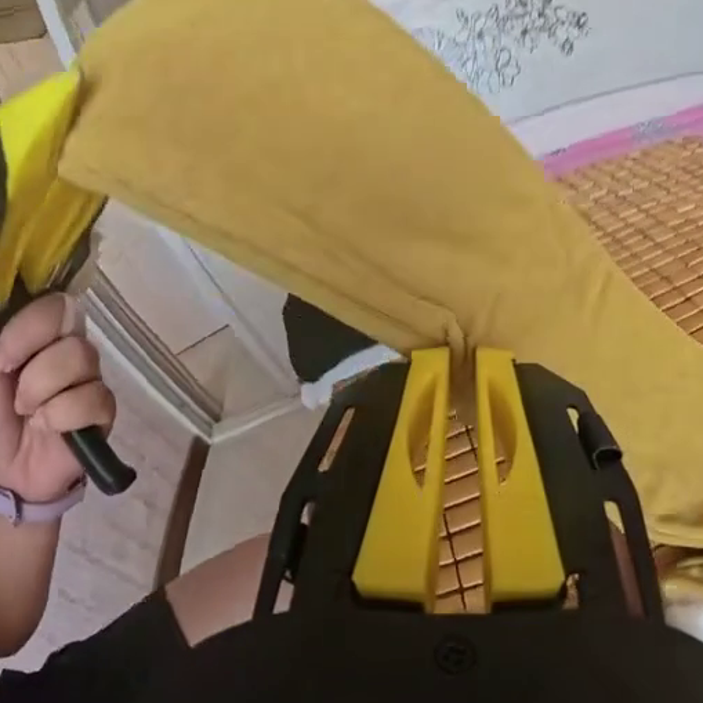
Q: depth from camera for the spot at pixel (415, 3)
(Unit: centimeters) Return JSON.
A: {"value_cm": 59.5}
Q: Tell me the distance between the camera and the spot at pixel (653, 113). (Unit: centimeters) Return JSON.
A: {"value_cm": 62.2}
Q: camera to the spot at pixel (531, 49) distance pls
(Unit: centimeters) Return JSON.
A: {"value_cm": 60.9}
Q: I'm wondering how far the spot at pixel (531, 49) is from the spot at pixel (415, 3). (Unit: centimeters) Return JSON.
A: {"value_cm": 26.2}
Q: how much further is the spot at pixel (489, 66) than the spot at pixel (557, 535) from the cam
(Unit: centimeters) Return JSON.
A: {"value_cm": 58.7}
